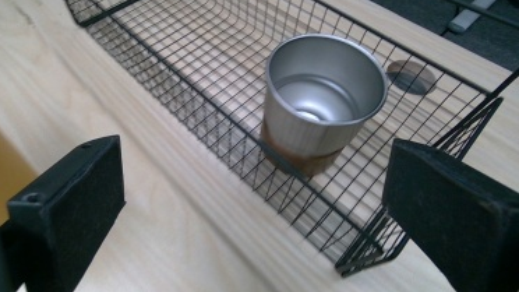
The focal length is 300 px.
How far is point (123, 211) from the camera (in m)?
0.23
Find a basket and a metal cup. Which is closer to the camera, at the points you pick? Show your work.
Basket: pixel (189, 18), depth ≈ 36.1 cm
Metal cup: pixel (327, 81), depth ≈ 23.8 cm
Depths: 23.8 < 36.1
Closer: metal cup
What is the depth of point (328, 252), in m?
0.22
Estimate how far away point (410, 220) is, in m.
0.08
